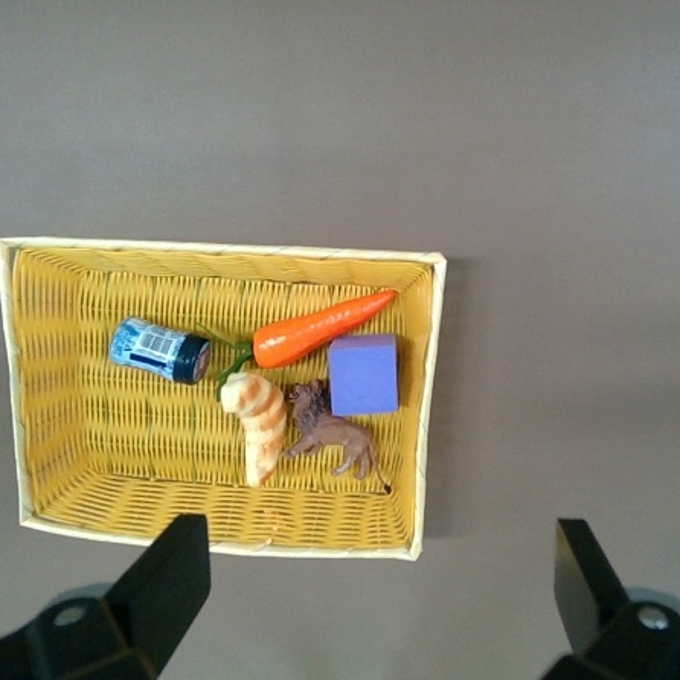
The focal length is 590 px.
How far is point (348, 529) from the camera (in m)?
0.58
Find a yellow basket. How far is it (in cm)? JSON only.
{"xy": [124, 450], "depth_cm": 60.7}
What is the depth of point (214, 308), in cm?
57.8
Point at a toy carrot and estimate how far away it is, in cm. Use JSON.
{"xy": [279, 343], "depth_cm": 55.0}
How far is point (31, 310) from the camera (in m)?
0.54
